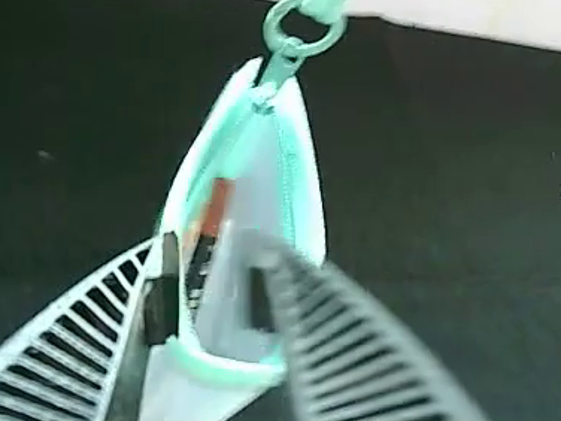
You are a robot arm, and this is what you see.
Prompt: For my depth test, please say which of the surface at [42, 370] and the surface at [154, 293] is the farther object. Tell me briefly.
Response: The surface at [154, 293] lies farther out.

Prompt: From where this photo was taken, how far away is the surface at [406, 393]? No need to be exact. Tell me briefly.
Response: 96 millimeters, roughly.

Prompt: How far is the surface at [354, 412] from where the picture was taken? No need to be exact. Tell me briefly.
Response: Depth: 92 millimeters.

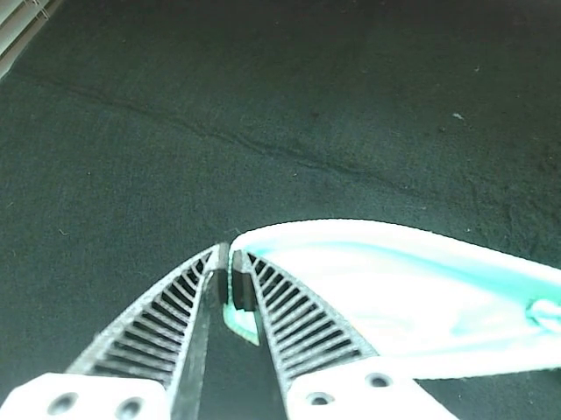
Prompt: For my depth test, please say which of the surface at [237, 299] and the surface at [272, 353] is the farther object. Tell me briefly.
Response: The surface at [237, 299] lies farther out.

Prompt: From where this photo was taken, how far away is the surface at [308, 384]? No need to be exact. Tell me briefly.
Response: 77 millimeters, roughly.

Prompt: How far is the surface at [518, 393] from where the picture was taken? No need to be exact. Tell me briefly.
Response: Depth: 247 millimeters.

